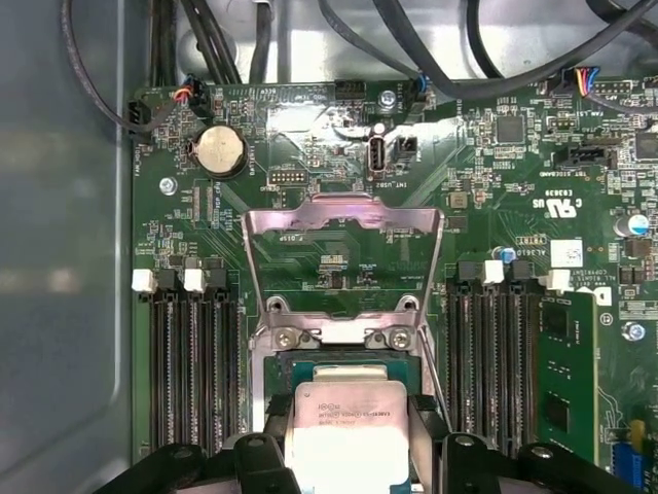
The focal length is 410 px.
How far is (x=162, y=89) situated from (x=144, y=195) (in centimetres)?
4.7

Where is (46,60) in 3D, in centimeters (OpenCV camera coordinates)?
(-8.9, -6.1, 12.8)

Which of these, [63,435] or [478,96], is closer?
[63,435]

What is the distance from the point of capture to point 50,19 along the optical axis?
131mm

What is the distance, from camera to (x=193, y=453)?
105 millimetres

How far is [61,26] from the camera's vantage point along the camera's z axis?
0.444 feet

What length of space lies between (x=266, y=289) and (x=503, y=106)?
0.417ft

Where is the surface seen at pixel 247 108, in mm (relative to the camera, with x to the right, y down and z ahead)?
(-34, -62, 176)

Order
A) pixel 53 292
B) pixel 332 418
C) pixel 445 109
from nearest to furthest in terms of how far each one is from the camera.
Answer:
1. pixel 53 292
2. pixel 332 418
3. pixel 445 109

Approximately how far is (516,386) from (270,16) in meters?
0.197

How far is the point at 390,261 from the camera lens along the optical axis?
0.562 ft

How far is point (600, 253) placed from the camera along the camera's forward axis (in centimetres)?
16.9

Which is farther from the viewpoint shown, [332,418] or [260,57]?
[260,57]

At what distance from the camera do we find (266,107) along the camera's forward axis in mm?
175

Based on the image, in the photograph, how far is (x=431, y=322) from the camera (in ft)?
0.556

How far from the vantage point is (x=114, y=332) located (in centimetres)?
16.6

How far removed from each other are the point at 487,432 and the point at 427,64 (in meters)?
0.145
